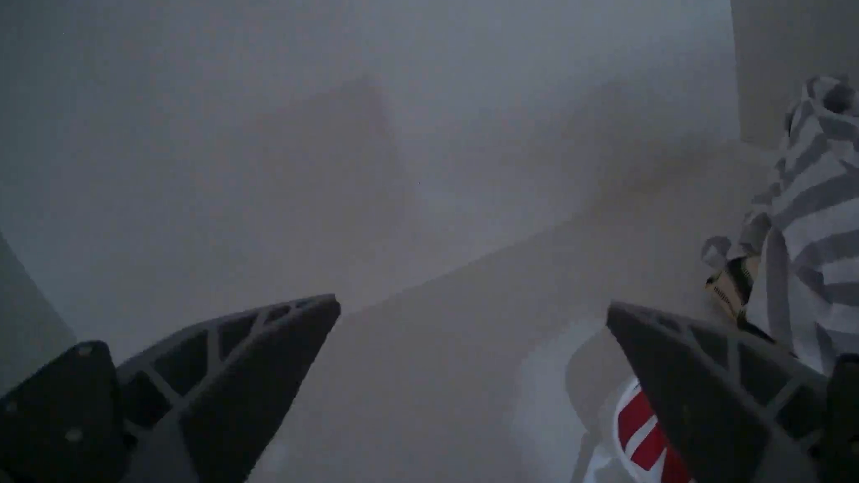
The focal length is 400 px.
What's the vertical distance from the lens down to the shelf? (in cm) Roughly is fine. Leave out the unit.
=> 30
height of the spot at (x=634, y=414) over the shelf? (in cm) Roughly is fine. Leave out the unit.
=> 4
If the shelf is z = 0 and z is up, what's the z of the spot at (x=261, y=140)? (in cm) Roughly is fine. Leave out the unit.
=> 25
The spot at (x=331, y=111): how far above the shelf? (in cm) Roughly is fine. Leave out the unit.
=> 25
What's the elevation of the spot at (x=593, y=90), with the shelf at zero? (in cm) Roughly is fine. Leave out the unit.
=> 16
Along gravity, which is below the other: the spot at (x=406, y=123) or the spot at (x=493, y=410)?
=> spot at (x=493, y=410)
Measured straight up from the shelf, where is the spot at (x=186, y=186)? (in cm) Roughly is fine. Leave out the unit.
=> 23
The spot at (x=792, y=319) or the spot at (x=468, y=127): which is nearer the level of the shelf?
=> spot at (x=792, y=319)
